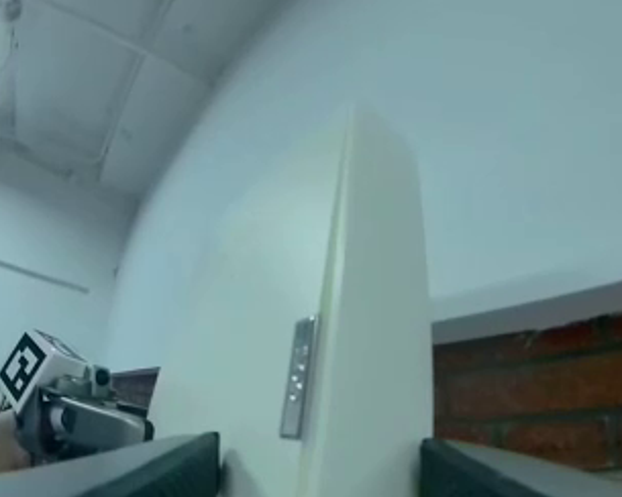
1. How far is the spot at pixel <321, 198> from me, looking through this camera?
12.4 cm.
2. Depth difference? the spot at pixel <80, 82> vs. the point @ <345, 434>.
155.4 cm.
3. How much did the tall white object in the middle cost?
I can't tell its price from the photo.
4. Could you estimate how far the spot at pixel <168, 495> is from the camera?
5.9 cm.
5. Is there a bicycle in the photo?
No
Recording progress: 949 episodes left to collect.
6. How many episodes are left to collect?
949 episodes
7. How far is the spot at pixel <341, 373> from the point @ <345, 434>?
1.8 cm.
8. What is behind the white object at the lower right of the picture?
A brick wall
